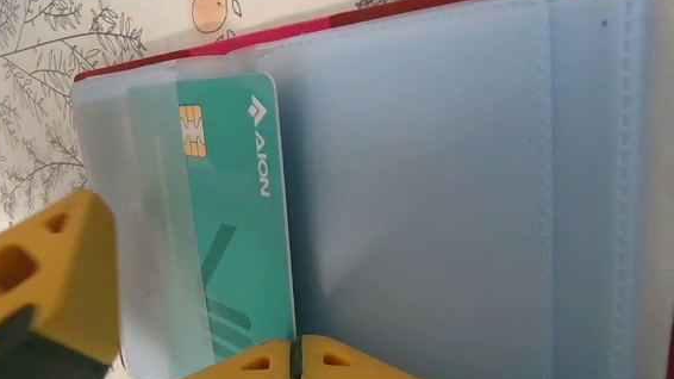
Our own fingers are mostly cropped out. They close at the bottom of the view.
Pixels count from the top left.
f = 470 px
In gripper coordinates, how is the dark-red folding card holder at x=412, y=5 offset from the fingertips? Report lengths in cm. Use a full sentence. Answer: The TCP reaches the dark-red folding card holder at x=412, y=5 after a tool-frame translation of 1.9 cm to the right, 6.5 cm up and 1.5 cm forward.
